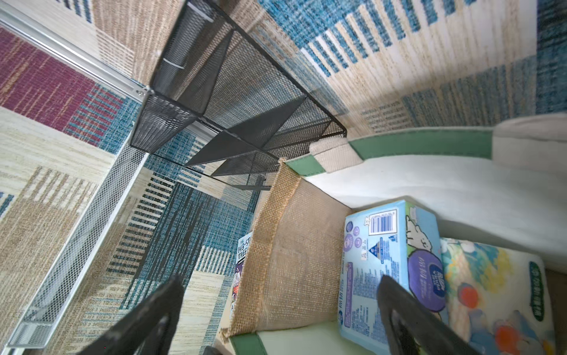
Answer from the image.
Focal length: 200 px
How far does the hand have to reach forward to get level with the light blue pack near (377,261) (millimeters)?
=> Approximately 98 mm.
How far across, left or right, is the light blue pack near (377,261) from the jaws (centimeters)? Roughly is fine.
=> Something like 11 cm to the right.
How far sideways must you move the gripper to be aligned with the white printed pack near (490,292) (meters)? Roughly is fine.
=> Around 0.18 m to the right.
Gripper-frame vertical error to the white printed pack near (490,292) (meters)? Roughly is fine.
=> Move the gripper 0.08 m down.
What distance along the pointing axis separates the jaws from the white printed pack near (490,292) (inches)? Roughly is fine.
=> Close to 2 in.
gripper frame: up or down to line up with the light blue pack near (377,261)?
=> It's down.
